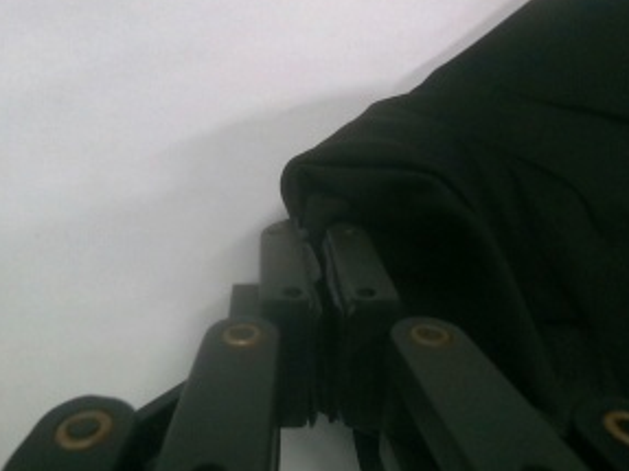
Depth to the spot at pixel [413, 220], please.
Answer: Roughly 12.7 cm from the viewpoint.
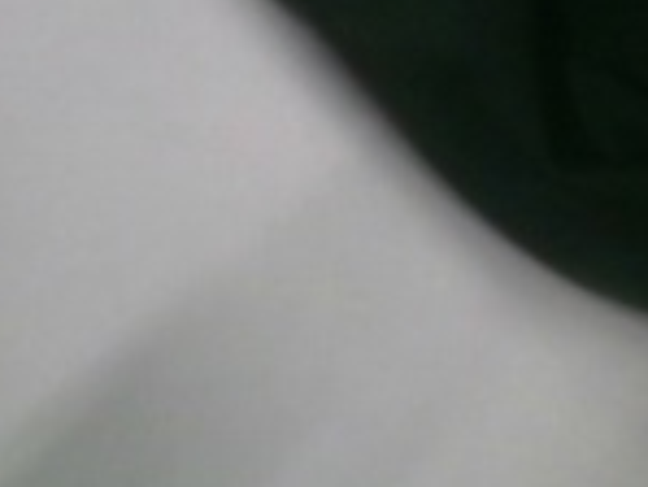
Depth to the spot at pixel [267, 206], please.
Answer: Roughly 16.4 cm from the viewpoint.
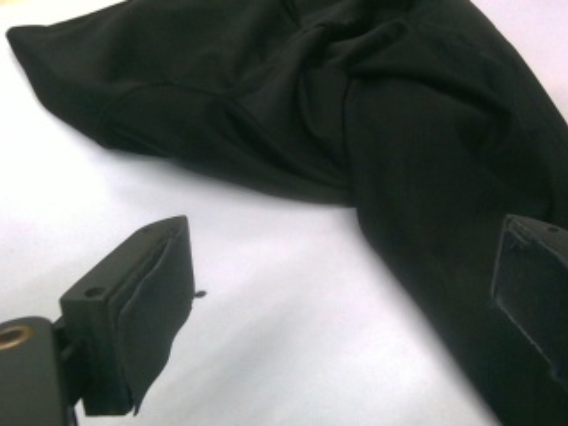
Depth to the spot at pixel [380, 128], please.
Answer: Roughly 19.3 cm from the viewpoint.
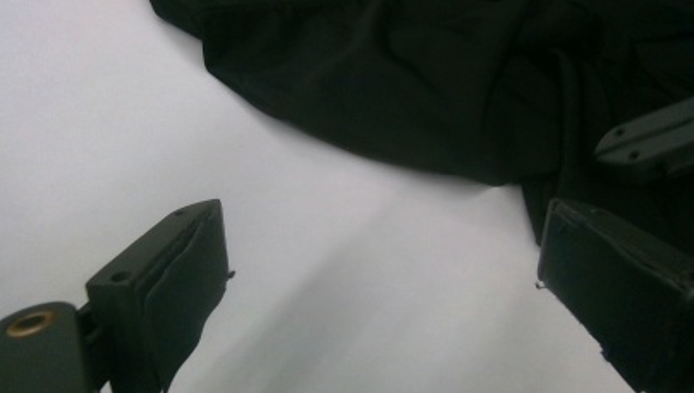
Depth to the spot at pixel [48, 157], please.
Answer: Roughly 17.0 cm from the viewpoint.
